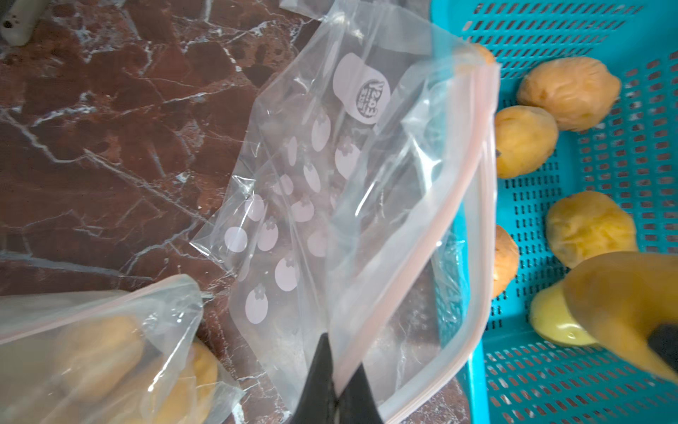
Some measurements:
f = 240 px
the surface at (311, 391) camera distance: 7 centimeters
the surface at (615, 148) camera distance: 26 centimeters
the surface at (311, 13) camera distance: 25 centimeters
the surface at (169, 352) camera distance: 13 centimeters
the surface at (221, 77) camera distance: 25 centimeters
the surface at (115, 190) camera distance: 23 centimeters
